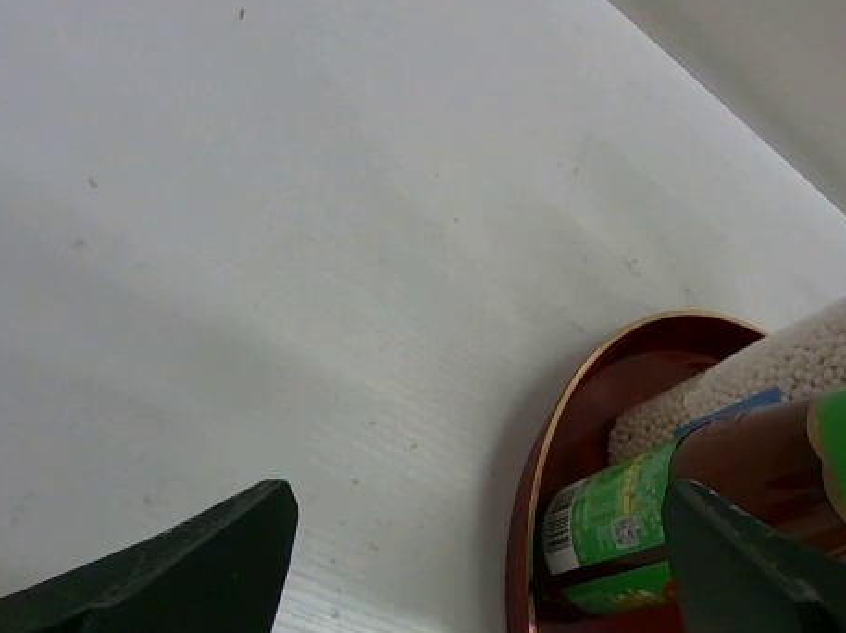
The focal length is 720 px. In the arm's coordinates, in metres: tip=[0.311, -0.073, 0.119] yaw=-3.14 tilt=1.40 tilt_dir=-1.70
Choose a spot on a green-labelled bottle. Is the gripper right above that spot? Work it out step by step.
Green-labelled bottle: pixel (634, 519)
Going straight down, the gripper lands at: (291, 597)
Gap right in the image: about 0.085 m
Gap up in the image: about 0.023 m
Image right, in the arm's axes = (cos(yaw), sin(yaw)) = (cos(-3.14), sin(-3.14)) = (-1.000, -0.002)
Image up, in the arm's axes = (-sin(yaw), cos(yaw)) = (0.002, -1.000)
Move = gap right * image right + gap up * image up = 0.085 * (-1.000, -0.002) + 0.023 * (0.002, -1.000) = (-0.085, -0.023) m
Goal = tip + move = (0.311, -0.073) + (-0.085, -0.023) = (0.226, -0.096) m
Distance to move = sqrt((-0.085)^2 + (-0.023)^2) = 0.088 m
Lined up (within 0.02 m)? 0.088 >= 0.02, so no
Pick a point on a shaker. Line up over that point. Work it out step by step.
Shaker: pixel (809, 352)
Going straight down, the gripper lands at: (291, 597)
Gap right in the image: about 0.129 m
Gap up in the image: about 0.077 m
Image right, in the arm's axes = (cos(yaw), sin(yaw)) = (cos(-3.14), sin(-3.14)) = (-1.000, -0.002)
Image up, in the arm's axes = (-sin(yaw), cos(yaw)) = (0.002, -1.000)
Move = gap right * image right + gap up * image up = 0.129 * (-1.000, -0.002) + 0.077 * (0.002, -1.000) = (-0.129, -0.077) m
Goal = tip + move = (0.311, -0.073) + (-0.129, -0.077) = (0.182, -0.150) m
Distance to move = sqrt((-0.129)^2 + (-0.077)^2) = 0.150 m
Lined up already (within 0.02 m)? 0.150 >= 0.02, so no
